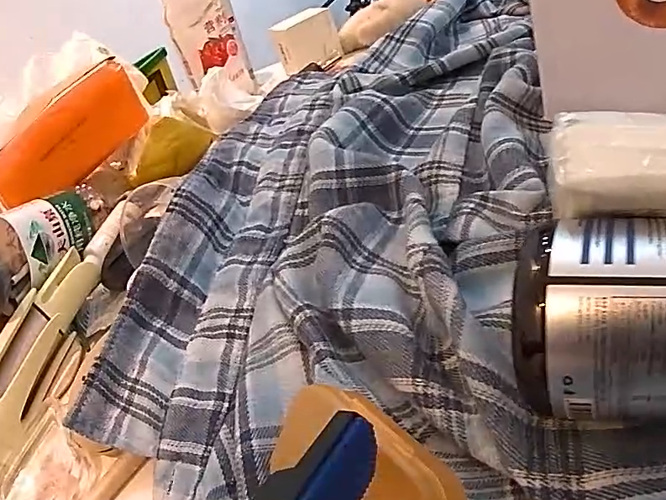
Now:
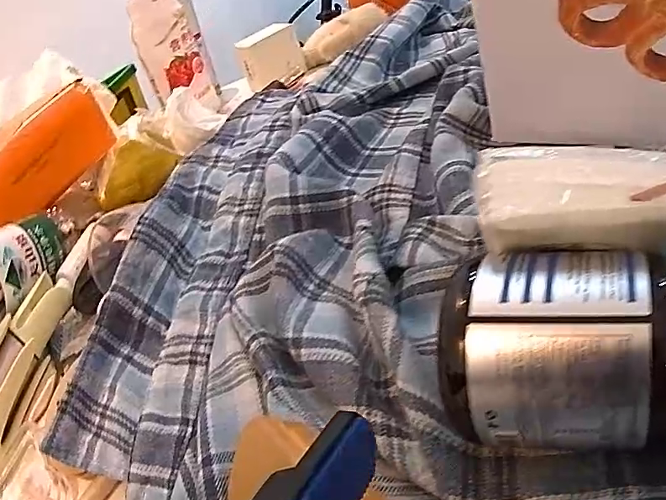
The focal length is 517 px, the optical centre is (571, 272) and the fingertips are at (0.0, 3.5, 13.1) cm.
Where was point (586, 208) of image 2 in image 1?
out of view
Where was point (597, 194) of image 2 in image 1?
out of view
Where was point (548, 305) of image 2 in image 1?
[630, 267]
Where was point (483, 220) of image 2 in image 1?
[559, 183]
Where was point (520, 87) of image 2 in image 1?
[574, 67]
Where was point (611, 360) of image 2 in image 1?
out of view
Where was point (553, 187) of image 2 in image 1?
[632, 151]
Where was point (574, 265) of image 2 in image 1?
[652, 230]
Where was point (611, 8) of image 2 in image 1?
out of view
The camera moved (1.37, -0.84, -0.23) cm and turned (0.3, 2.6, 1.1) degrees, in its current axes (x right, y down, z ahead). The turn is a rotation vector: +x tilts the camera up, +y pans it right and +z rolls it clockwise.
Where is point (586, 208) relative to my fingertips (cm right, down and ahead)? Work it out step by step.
In image 1: out of view, so can't triangulate
Depth by eye ≈ 12.9 cm
Right of the camera = (x − centre x) × depth / focal length = (586 − 571) × 12.9 / 517 = 0.4 cm
Down from the camera = (y − centre y) × depth / focal length = (208 − 272) × 12.9 / 517 = -1.6 cm
Offset = (right, down, depth) − fingertips = (0.4, -1.6, 12.9) − (0.0, 3.5, 13.1) = (0.4, -5.1, -0.2) cm
Is that point where the fingertips would close? no
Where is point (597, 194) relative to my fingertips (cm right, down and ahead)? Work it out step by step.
In image 1: out of view, so can't triangulate
Depth by eye ≈ 13.0 cm
Right of the camera = (x − centre x) × depth / focal length = (597 − 571) × 13.0 / 517 = 0.7 cm
Down from the camera = (y − centre y) × depth / focal length = (194 − 272) × 13.0 / 517 = -2.0 cm
Offset = (right, down, depth) − fingertips = (0.7, -2.0, 13.0) − (0.0, 3.5, 13.1) = (0.7, -5.5, -0.1) cm
Is that point where the fingertips would close? no
